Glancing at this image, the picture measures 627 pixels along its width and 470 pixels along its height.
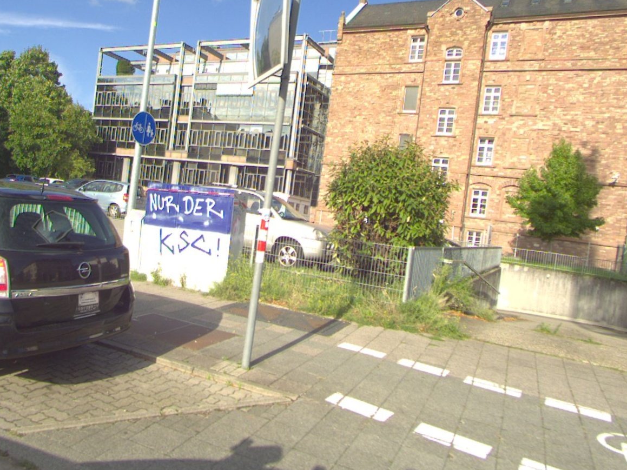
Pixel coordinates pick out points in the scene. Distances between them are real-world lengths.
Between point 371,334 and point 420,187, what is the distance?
354 centimetres

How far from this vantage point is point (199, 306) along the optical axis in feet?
23.6

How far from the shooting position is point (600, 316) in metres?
29.1

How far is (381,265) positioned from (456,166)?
3431 cm

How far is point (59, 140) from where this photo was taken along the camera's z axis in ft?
158

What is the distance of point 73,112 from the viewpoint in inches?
2032

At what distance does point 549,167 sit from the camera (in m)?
35.0

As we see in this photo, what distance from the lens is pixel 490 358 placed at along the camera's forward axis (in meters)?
6.76

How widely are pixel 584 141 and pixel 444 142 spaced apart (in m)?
9.19

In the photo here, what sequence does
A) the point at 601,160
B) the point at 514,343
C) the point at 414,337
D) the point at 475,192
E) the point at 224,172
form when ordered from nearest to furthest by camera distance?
the point at 414,337 → the point at 514,343 → the point at 601,160 → the point at 475,192 → the point at 224,172

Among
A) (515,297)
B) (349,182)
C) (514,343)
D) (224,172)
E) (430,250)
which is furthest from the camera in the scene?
(224,172)

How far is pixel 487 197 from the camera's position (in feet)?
141

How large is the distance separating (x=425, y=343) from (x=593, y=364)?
6.83 feet

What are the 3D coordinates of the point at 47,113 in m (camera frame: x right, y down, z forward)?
(-25.24, -11.17, 47.57)

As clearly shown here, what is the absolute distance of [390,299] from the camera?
8.29 meters

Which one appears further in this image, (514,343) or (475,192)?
(475,192)

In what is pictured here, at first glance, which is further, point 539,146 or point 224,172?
point 224,172

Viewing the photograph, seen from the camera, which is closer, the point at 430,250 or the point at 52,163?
the point at 430,250

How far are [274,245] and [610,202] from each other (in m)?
40.3

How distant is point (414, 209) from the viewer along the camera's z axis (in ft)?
31.8

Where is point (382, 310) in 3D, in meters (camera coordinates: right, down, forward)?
(0.95, 1.03, 7.92)

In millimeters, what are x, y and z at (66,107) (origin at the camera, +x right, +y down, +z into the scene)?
(-25865, -12902, 52822)

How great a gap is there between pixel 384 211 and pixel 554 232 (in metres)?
28.0
